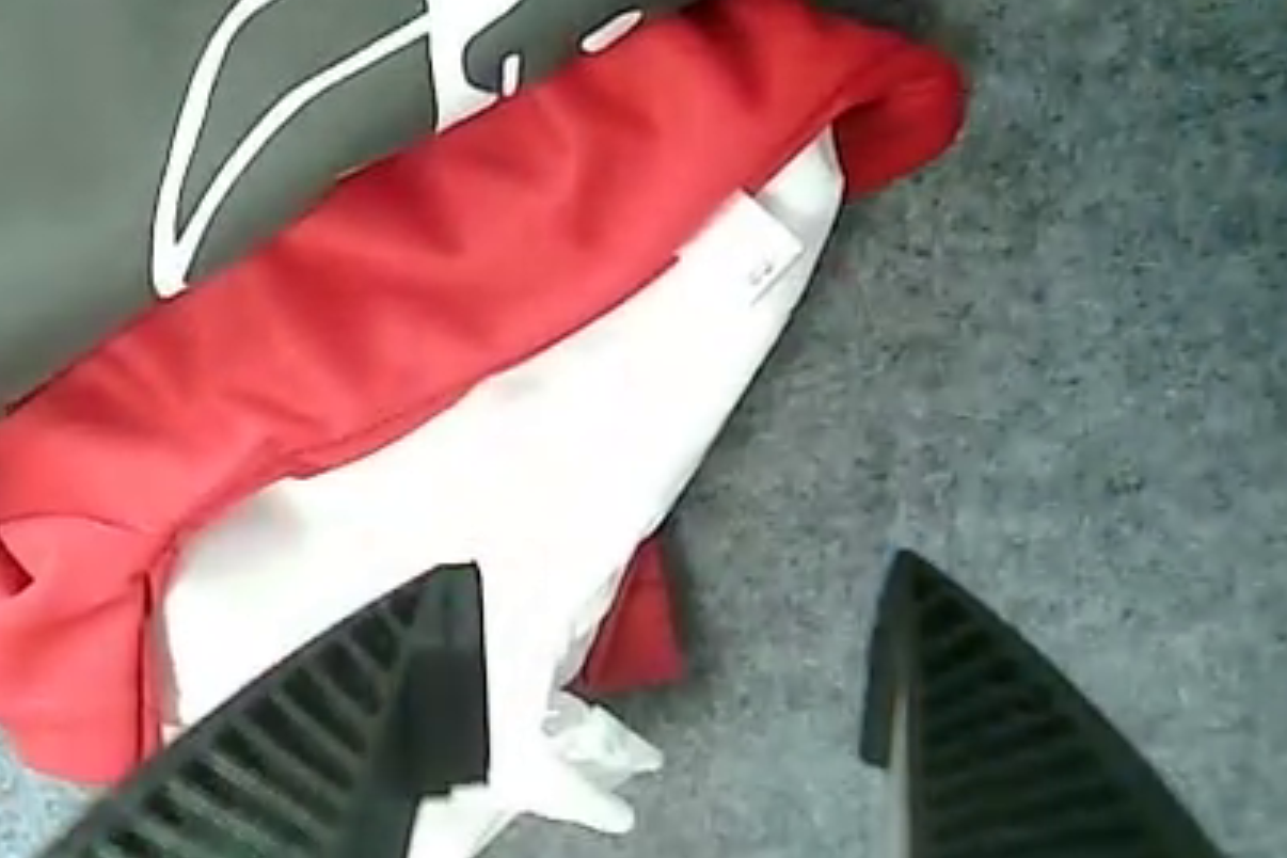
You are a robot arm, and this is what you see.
- Please check if the small white tag at (741, 248)'s width goes beyond 3 centimetres. Reply YES or NO.
- NO
- Depth reading at the small white tag at (741, 248), in centimeters? No need to be exact. Say it as you would aloud.
- Twenty-three centimetres
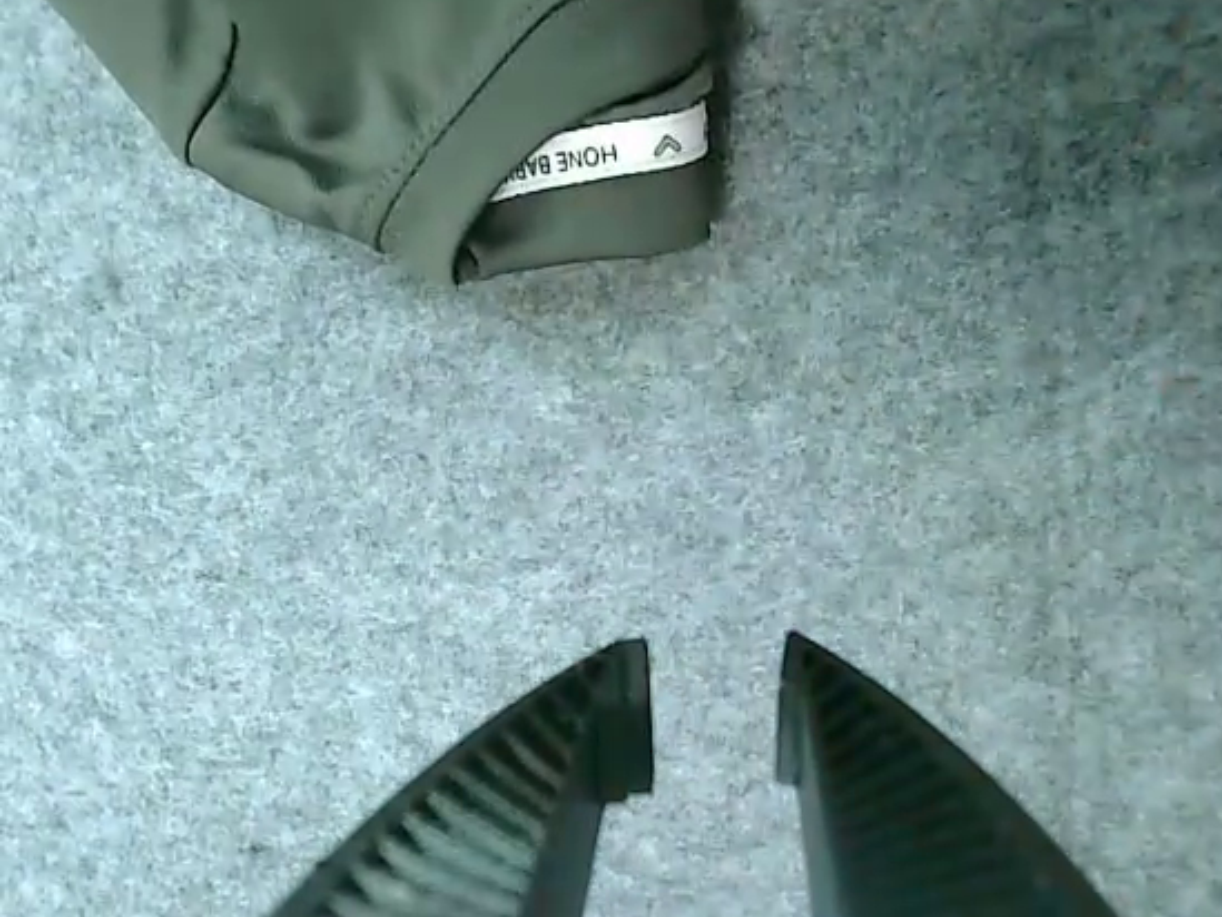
- Depth reading at the white label at (646, 145), in centimeters? No need to be exact. Say it as you would aloud.
- Nineteen centimetres
